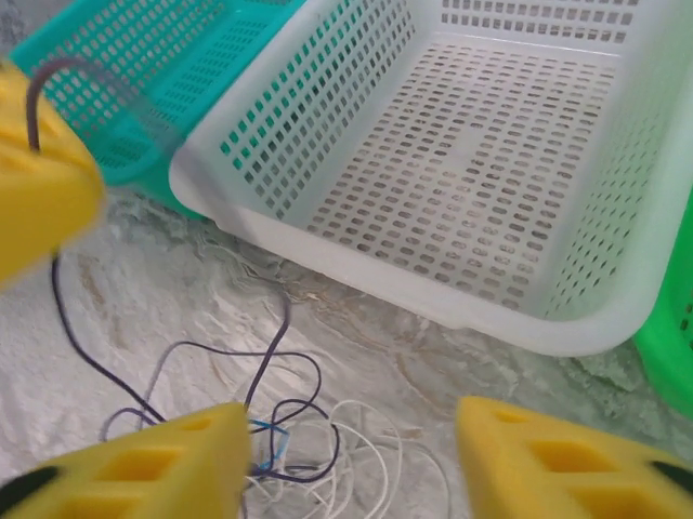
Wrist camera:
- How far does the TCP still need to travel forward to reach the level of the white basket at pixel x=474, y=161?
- Around 269 mm
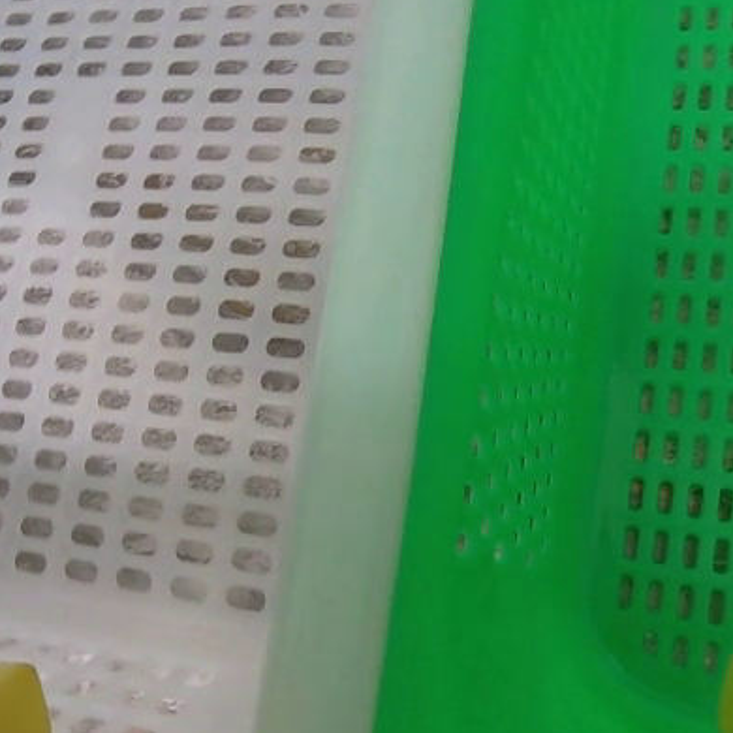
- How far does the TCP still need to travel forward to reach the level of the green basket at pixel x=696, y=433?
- Around 86 mm
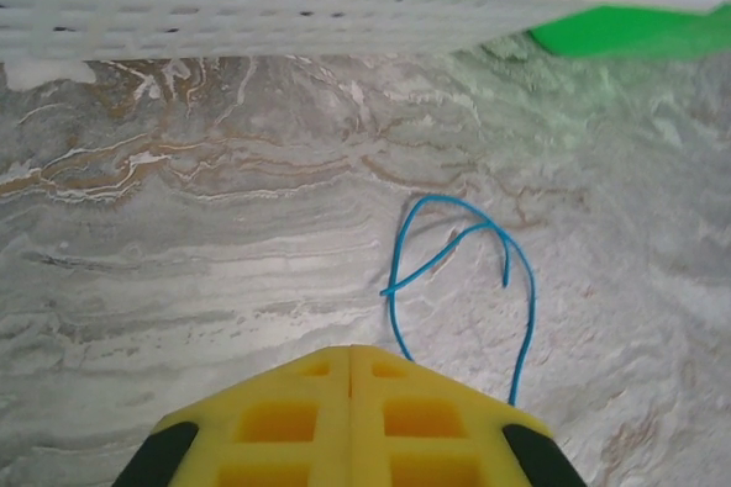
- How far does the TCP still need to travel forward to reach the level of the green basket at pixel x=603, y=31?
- Around 180 mm
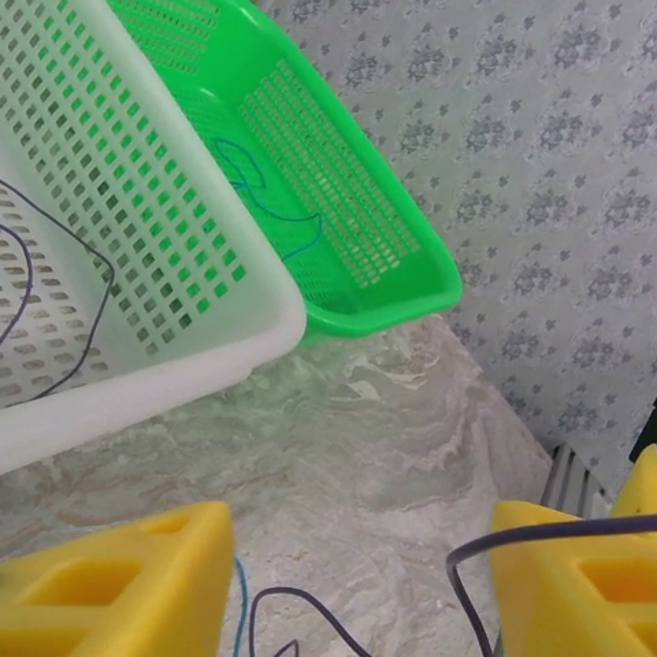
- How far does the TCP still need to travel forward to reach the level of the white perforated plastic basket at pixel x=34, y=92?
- Around 277 mm
